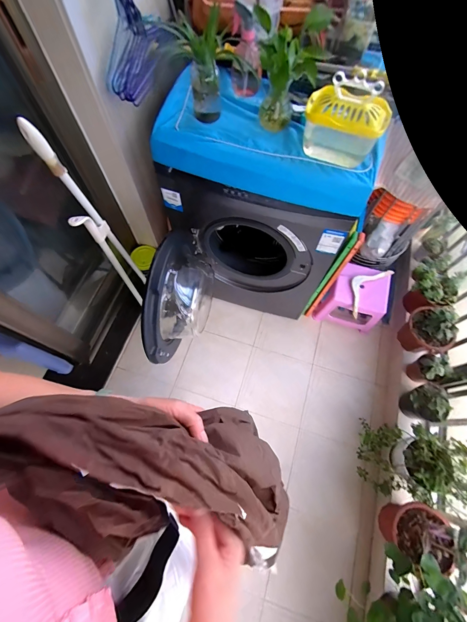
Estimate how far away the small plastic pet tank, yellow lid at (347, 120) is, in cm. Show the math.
Endpoints: (342, 71), (342, 167)
Physical span ≈ 22.7 cm
Apparent span = 167 - 71 = 96 px
Focal length ≈ 280 px
Distance from the camera = focal length × physical span / apparent span = 280 × 22.7 / 96 = 66.2 cm
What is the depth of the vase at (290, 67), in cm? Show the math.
Endpoints: (265, 9), (269, 130)
Physical span ≈ 29.8 cm
Apparent span = √((269 - 265)² + (130 - 9)²) = 121 px
Distance from the camera = focal length × physical span / apparent span = 280 × 29.8 / 121 = 69.0 cm
